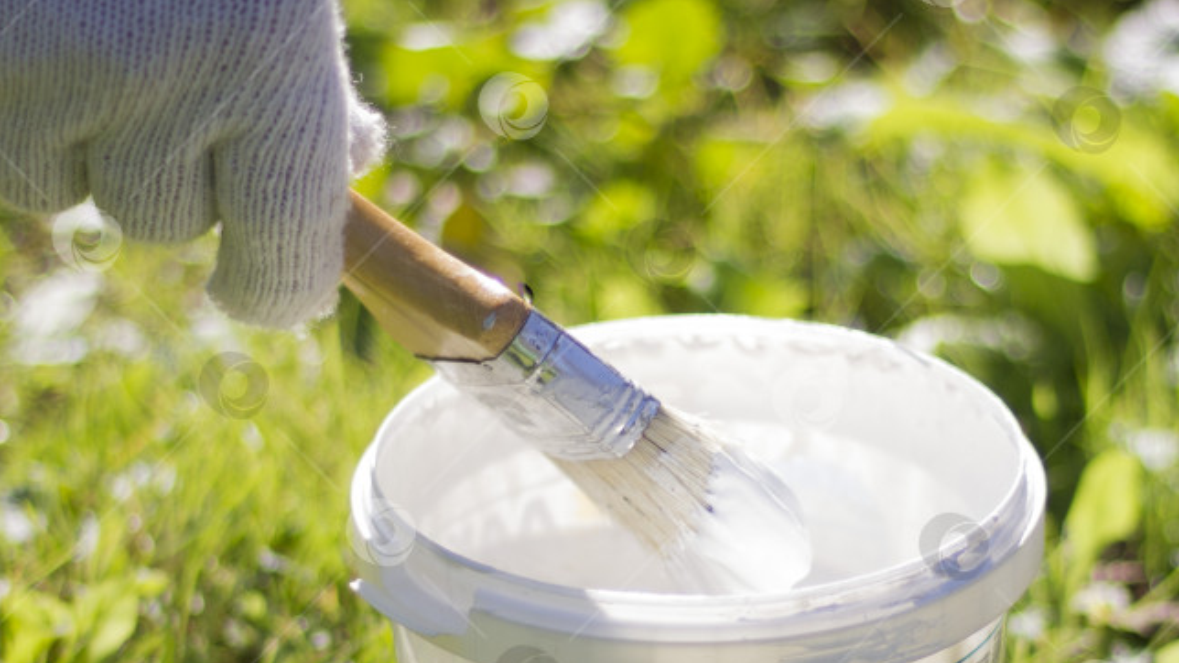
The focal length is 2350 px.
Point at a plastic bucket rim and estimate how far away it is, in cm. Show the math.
Position in the image: (747, 605)
Edges: (357, 528), (1033, 528)
Apparent size = 1033 − 357 = 676 px
Actual size ≈ 13.3 cm
Distance = focal length × actual size ÷ apparent size = 2350 × 13.3 ÷ 676 = 46.2 cm
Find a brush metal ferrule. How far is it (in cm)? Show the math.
Position in the image: (557, 394)
Edges: (436, 361), (645, 429)
Apparent size = √((645 − 436)² + (429 − 361)²) = 220 px
Actual size ≈ 4.7 cm
Distance = focal length × actual size ÷ apparent size = 2350 × 4.7 ÷ 220 = 50.2 cm
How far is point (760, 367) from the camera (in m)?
0.570
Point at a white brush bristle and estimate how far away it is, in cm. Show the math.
Position in the image: (702, 508)
Edges: (561, 460), (808, 570)
Apparent size = √((808 − 561)² + (570 − 460)²) = 270 px
Actual size ≈ 6.0 cm
Distance = focal length × actual size ÷ apparent size = 2350 × 6.0 ÷ 270 = 52.2 cm
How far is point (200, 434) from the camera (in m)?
0.686
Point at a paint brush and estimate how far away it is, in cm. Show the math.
Position in the image: (581, 413)
Edges: (346, 233), (800, 577)
Apparent size = √((800 − 346)² + (577 − 233)²) = 570 px
Actual size ≈ 12.3 cm
Distance = focal length × actual size ÷ apparent size = 2350 × 12.3 ÷ 570 = 50.7 cm
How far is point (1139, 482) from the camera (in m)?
0.654
